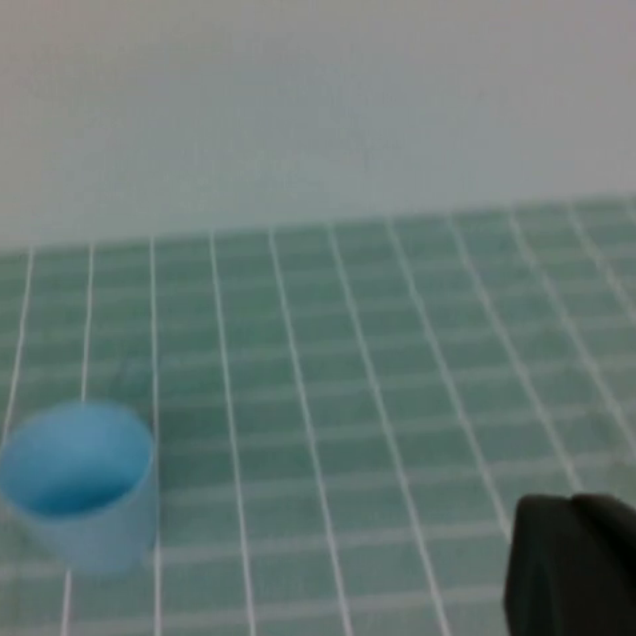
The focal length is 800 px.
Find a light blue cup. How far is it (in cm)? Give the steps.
Position in the image: (75, 474)
Endpoints: (76, 403), (76, 571)
Span in the image = 571 - 403 = 168 px
True span ≈ 9.5 cm
Distance from the camera = focal length × true span / span in the image = 800 × 9.5 / 168 = 45.2 cm
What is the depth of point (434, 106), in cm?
59.8
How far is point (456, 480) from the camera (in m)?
0.478
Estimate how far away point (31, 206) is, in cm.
63.1
